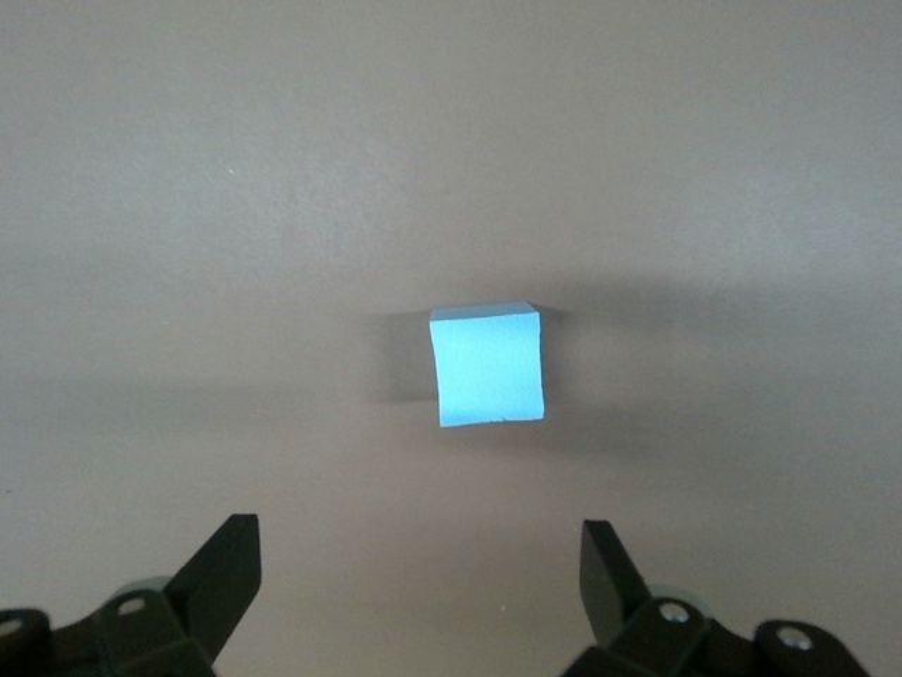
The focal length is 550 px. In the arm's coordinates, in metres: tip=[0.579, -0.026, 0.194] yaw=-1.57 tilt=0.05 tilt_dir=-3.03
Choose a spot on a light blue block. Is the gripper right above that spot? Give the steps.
Light blue block: pixel (486, 346)
Going straight down, the gripper lands at: (438, 398)
Gap right in the image ~ 0.029 m
Gap up in the image ~ 0.043 m
Image right, in the arm's axes = (cos(yaw), sin(yaw)) = (cos(-1.57), sin(-1.57)) = (0.001, -1.000)
Image up, in the arm's axes = (-sin(yaw), cos(yaw)) = (1.000, 0.001)
Move = gap right * image right + gap up * image up = 0.029 * (0.001, -1.000) + 0.043 * (1.000, 0.001) = (0.043, -0.029) m
Goal = tip + move = (0.579, -0.026) + (0.043, -0.029) = (0.622, -0.055) m
Length of the move = sqrt(0.043**2 + (-0.029)**2) = 0.052 m
Lined up (within 0.02 m)? 0.052 >= 0.02, so no
